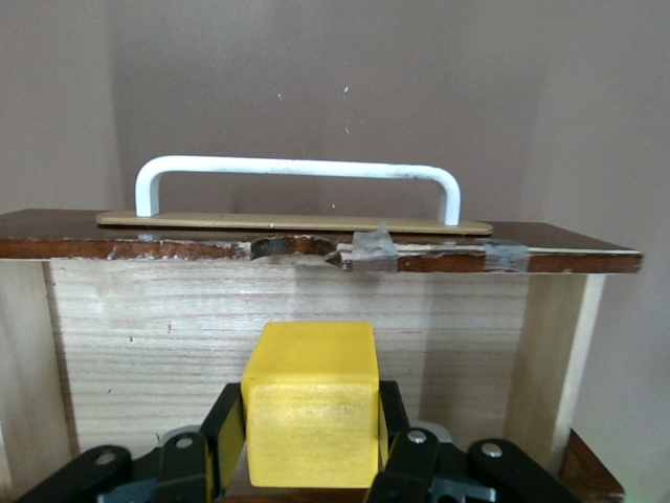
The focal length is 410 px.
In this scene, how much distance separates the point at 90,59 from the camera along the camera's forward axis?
12.13 inches

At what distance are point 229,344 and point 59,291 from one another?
0.105 m

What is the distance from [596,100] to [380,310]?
277 millimetres

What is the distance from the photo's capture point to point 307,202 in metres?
0.354

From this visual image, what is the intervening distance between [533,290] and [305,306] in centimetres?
14.5

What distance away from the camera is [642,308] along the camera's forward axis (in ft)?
1.367

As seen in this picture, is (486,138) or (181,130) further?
(486,138)

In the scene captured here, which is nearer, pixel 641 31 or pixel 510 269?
pixel 510 269

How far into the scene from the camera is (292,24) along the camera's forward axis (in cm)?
31.2

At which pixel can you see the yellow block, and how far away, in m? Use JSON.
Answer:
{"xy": [311, 405], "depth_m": 0.144}

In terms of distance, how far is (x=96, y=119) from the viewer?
1.055 ft

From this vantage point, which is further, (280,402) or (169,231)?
(169,231)

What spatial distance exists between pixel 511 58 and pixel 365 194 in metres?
0.164

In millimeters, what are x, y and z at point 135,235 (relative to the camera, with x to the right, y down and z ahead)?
(-89, -8, 178)

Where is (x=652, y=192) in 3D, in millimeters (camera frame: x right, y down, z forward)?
(299, -58, 380)

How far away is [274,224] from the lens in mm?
198

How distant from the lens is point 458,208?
0.693 ft

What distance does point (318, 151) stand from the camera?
34.3 centimetres
